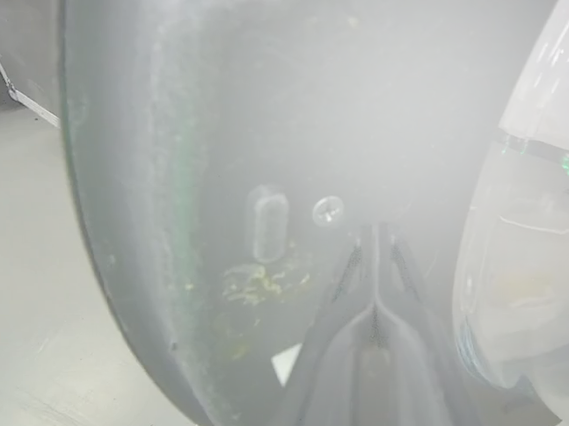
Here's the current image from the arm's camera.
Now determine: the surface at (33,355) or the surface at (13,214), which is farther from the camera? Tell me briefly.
the surface at (13,214)
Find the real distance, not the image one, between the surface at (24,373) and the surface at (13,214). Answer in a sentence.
They're about 0.443 m apart.
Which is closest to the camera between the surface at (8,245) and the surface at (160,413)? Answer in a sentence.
The surface at (160,413) sits closer.
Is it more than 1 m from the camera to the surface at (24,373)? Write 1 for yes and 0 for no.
0
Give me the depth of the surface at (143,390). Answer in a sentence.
The surface at (143,390) sits about 0.715 m away.
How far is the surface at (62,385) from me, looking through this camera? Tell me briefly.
Looks like 0.761 m.
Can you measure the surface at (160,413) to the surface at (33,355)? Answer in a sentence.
I get 0.284 m.
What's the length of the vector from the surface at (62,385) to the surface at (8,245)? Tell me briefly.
Around 0.478 m.
